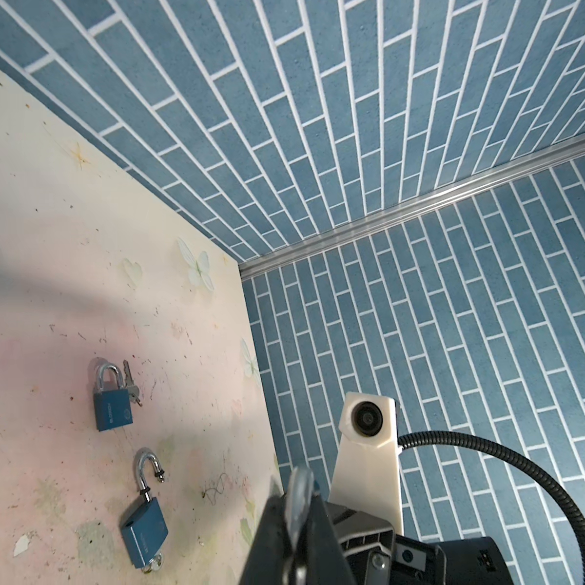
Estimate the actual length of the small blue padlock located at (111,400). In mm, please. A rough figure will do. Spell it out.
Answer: Sixty-five millimetres.
